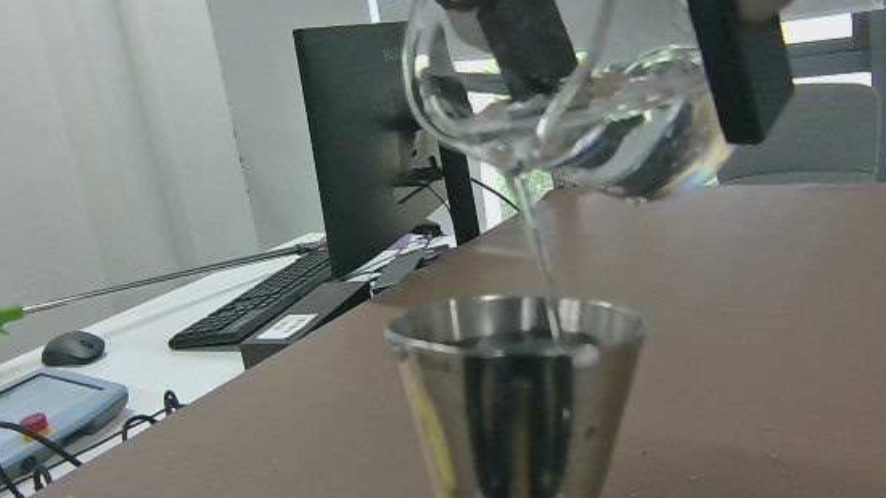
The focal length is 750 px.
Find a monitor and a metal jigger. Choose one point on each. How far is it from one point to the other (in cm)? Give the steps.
Monitor: at (375, 161), depth ≈ 105.8 cm
Metal jigger: at (515, 407), depth ≈ 11.5 cm
Difference in the image plane ≈ 16.0 cm
Depth difference = 105.8 - 11.5 = 94.3 cm
Total distance = √(difference in the image plane² + depth difference²) = √(16.0² + 94.3²) = 95.6 cm
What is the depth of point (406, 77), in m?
0.159
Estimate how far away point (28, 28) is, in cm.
255.2
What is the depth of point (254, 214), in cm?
246.1
